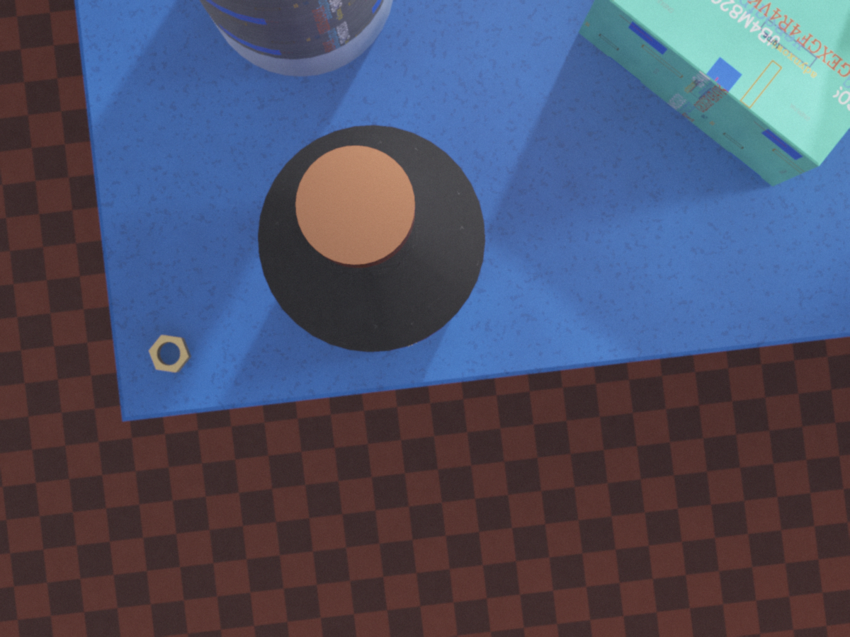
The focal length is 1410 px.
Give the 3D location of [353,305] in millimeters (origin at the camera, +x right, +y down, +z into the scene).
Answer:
(-22, -4, 435)

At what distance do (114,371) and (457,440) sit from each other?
0.365 meters

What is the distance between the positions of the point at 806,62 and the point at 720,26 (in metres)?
0.038

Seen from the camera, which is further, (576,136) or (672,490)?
(672,490)

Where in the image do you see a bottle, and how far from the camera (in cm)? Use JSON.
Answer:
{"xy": [369, 238], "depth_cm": 35.3}

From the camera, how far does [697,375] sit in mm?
1468

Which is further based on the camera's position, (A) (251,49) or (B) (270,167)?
(B) (270,167)

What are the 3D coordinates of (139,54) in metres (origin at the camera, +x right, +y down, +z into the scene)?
(-0.133, -0.123, 0.656)

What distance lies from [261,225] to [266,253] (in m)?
0.011

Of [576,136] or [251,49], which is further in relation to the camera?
[576,136]

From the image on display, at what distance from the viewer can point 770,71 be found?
0.578 m

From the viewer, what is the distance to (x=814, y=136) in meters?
0.578

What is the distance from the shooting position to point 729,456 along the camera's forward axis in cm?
146.6

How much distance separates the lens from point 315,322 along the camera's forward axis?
45.7 centimetres

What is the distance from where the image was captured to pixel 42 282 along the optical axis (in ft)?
4.815

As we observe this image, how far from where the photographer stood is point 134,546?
4.801 ft

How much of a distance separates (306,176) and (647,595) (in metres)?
1.186

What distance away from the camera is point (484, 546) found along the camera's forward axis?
1464 millimetres
